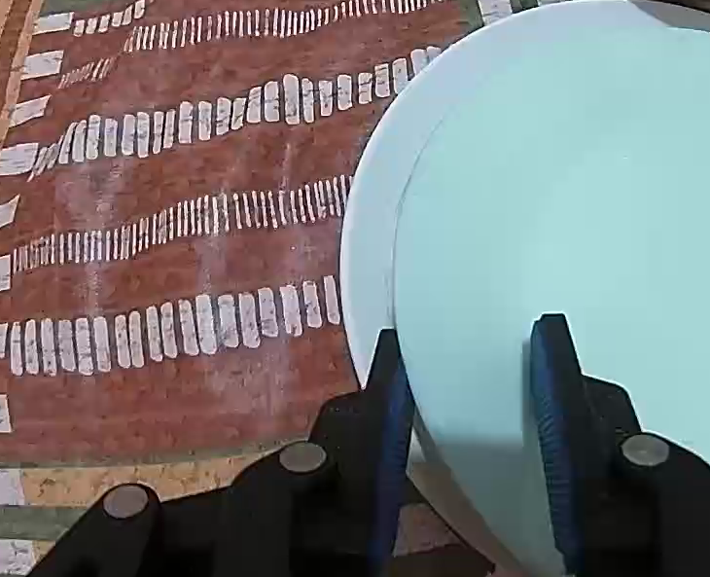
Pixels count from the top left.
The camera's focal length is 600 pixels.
(1) is the table near (136, 144) closer than 0.4 meters to the camera
Yes or no?
Solution: yes
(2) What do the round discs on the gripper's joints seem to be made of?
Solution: Metal
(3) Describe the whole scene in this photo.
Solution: A black gripper with blue pads inside its fingers reaches over the edge of a large, round, pale green dish. A white rim shows around part of the dish, which rests on a reddish-brown covering patterned with rows of whitish bars.
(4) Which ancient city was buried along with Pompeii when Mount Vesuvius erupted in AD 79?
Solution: Herculaneum was also buried by the eruption.
(5) distance from camera to the mint green plate near (700, 261)?
Solution: 0.135 meters
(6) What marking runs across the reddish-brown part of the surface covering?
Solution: Rows of short whitish bars
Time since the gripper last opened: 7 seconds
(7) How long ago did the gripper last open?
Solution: 7 seconds
